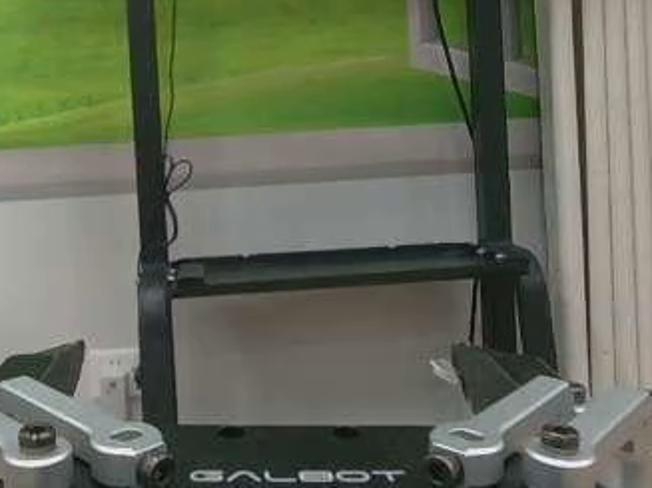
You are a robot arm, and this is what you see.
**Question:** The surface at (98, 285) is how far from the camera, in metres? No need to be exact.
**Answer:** ~1.27 m

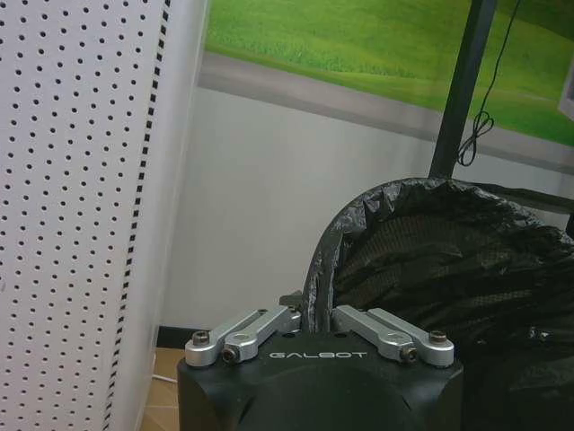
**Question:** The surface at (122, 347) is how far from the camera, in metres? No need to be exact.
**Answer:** ~0.41 m

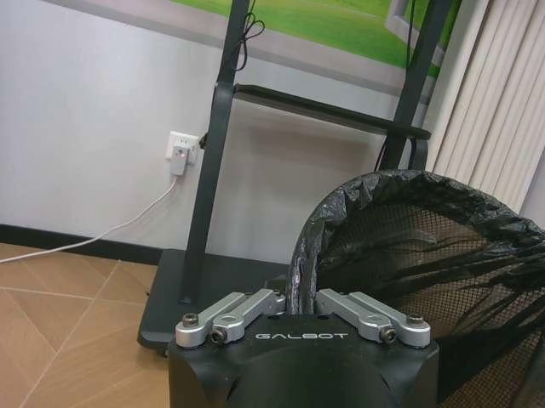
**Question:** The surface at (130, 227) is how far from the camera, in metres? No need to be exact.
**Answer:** ~1.05 m

